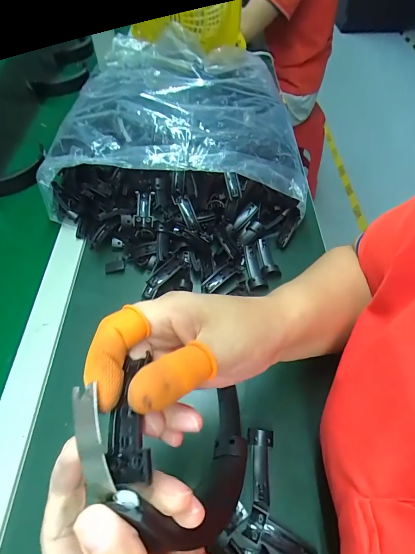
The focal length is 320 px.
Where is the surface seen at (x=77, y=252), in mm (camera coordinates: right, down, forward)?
(-182, -35, 453)

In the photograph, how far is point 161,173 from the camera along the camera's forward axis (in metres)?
0.421

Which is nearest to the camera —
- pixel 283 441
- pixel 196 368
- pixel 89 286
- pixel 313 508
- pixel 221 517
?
pixel 196 368

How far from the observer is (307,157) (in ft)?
5.129

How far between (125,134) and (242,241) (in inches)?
8.60

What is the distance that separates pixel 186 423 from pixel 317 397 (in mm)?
218

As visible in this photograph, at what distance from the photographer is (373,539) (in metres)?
0.186

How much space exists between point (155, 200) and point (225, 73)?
10.61 inches

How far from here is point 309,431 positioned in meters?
0.327

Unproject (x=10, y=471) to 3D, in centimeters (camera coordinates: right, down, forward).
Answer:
(-18.4, 18.2, 30.1)

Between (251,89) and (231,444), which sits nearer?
(231,444)

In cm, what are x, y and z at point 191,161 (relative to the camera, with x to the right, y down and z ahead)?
(-2.0, -14.6, 40.9)

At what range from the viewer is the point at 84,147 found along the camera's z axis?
1.421ft

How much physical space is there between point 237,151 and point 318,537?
16.63 inches

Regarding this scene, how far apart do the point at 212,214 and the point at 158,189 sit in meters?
0.080

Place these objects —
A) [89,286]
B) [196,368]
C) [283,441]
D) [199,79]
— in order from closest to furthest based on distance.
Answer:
[196,368]
[283,441]
[89,286]
[199,79]

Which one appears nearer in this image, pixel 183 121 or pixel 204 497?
pixel 204 497

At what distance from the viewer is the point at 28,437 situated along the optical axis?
0.320 meters

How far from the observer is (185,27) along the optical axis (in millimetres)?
616

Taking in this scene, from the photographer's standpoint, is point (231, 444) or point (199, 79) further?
point (199, 79)

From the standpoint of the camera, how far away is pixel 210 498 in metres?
0.192

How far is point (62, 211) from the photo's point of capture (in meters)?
0.471

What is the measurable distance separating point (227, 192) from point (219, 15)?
463 mm
